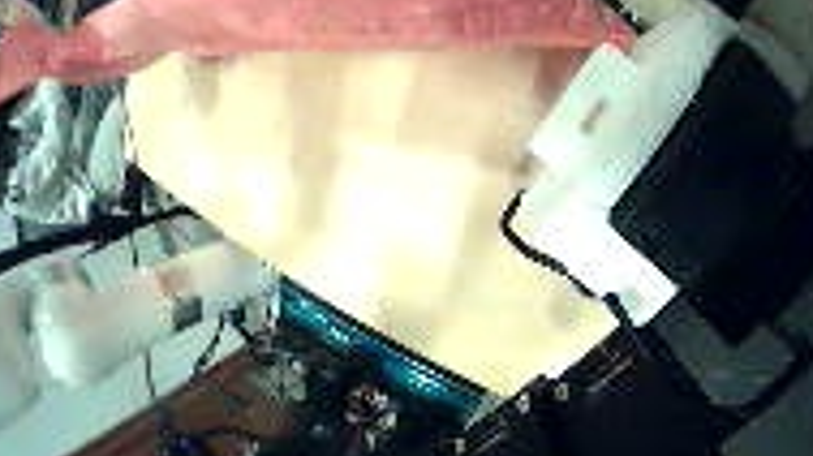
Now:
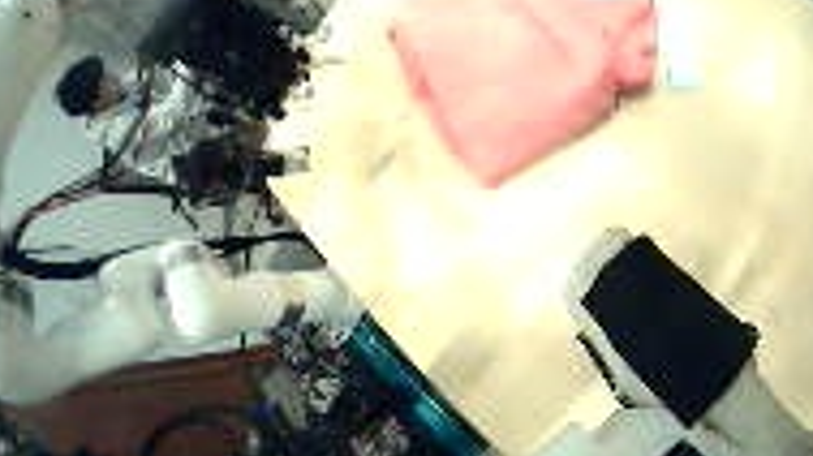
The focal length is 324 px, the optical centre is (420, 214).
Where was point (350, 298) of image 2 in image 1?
[258, 265]
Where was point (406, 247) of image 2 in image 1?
[286, 169]
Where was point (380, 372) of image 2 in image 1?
[332, 340]
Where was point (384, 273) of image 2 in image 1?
[276, 215]
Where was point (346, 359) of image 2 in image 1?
[292, 336]
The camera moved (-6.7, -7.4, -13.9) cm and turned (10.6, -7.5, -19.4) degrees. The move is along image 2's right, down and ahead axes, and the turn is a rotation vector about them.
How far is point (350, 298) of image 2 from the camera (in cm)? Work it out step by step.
Same point in image 1: (258, 265)
Lens distortion: too large to triangulate
Depth by eye: about 59.0 cm
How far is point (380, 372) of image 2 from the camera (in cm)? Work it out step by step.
Same point in image 1: (332, 340)
Lens distortion: too large to triangulate
Depth by eye: about 56.3 cm
